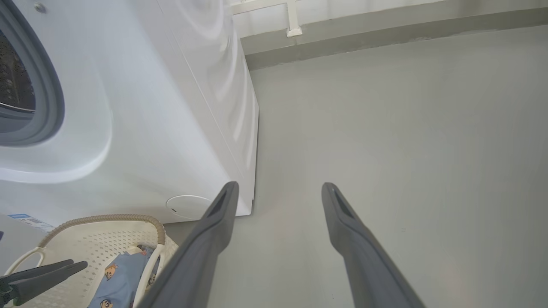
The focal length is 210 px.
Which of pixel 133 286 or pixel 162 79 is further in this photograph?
pixel 133 286

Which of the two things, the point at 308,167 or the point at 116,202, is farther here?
the point at 308,167

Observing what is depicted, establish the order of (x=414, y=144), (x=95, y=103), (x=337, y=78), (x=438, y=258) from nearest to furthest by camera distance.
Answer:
1. (x=95, y=103)
2. (x=438, y=258)
3. (x=414, y=144)
4. (x=337, y=78)

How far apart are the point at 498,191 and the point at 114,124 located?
0.65 m

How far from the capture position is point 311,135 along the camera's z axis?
58.8cm

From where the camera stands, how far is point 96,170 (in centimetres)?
32.7

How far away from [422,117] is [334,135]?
232 millimetres

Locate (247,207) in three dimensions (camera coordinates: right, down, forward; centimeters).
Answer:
(-5.5, 10.8, 42.7)

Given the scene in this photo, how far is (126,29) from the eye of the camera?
181 mm

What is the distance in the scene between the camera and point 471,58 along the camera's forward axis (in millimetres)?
660

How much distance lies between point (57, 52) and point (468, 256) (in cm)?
62.5

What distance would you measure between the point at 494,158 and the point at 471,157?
44mm

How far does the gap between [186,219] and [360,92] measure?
0.61 m

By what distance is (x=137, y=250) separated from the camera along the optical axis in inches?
16.82

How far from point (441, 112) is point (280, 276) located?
1.842 feet

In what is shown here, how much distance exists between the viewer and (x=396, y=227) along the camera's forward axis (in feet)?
1.26

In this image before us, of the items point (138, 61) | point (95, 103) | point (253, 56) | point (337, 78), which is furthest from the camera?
point (253, 56)

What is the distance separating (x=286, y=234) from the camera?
1.380 ft

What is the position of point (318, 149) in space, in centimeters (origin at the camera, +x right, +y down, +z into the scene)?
(11.5, -1.2, 54.8)

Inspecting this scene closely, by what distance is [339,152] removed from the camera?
1.731 ft

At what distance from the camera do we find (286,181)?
1.654ft

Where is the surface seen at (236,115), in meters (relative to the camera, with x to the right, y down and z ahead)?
(-0.078, -0.079, 0.428)

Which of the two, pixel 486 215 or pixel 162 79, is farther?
pixel 486 215
